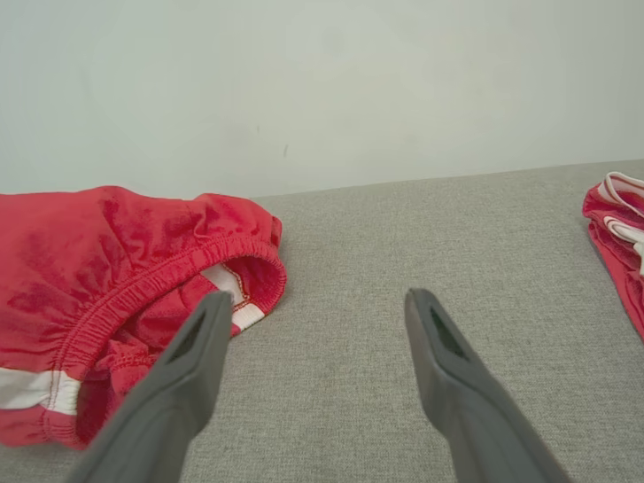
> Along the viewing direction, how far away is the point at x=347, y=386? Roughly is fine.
9 inches
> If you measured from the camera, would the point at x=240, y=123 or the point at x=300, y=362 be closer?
The point at x=300, y=362
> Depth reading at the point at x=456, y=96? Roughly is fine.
24 inches
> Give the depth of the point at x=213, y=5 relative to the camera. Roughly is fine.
23 inches
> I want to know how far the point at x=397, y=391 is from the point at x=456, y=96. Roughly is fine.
19 inches
